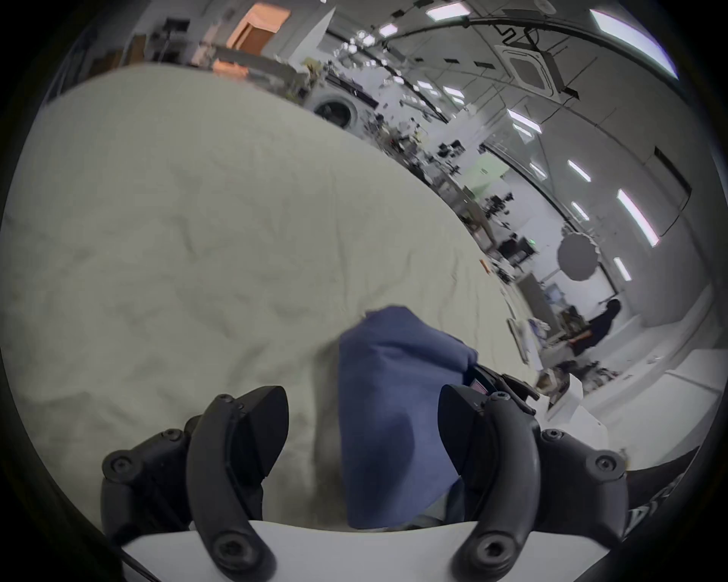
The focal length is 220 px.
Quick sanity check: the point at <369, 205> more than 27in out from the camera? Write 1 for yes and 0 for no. 0
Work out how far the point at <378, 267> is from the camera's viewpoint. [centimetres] roughly 27.5cm
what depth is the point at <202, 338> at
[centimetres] roughly 10.4cm
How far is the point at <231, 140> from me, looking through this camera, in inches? roughly 9.0in
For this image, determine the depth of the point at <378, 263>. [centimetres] roughly 28.0cm
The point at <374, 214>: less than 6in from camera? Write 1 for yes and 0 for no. 0
